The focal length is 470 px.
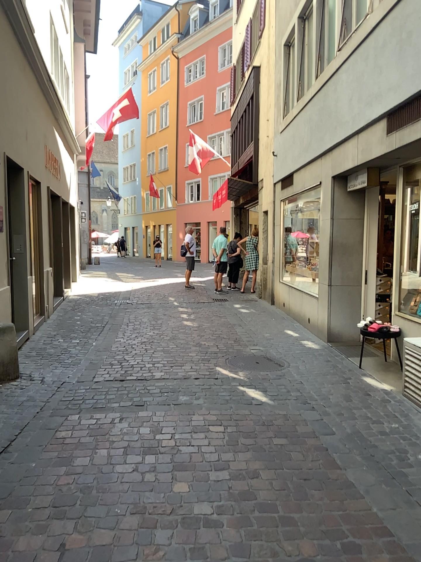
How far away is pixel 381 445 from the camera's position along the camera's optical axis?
319cm

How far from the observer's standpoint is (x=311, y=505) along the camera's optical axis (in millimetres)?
2455

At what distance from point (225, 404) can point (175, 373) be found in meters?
0.99

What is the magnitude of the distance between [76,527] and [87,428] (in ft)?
3.91

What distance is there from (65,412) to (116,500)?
1.43 metres

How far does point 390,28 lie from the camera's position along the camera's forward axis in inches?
162

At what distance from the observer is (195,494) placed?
2.53 meters

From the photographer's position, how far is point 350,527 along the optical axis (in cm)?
228

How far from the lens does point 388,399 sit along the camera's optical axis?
414cm

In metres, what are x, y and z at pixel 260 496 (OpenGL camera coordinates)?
(0.27, -1.17, -2.53)

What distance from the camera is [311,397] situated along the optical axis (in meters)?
4.20

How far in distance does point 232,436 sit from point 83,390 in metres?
1.62

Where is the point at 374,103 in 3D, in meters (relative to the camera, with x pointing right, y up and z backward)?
(1.54, 1.65, -4.40)

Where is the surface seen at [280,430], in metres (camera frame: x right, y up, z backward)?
(0.51, -1.11, -3.44)

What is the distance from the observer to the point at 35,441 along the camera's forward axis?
3.21 meters

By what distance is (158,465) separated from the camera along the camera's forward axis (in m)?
2.85
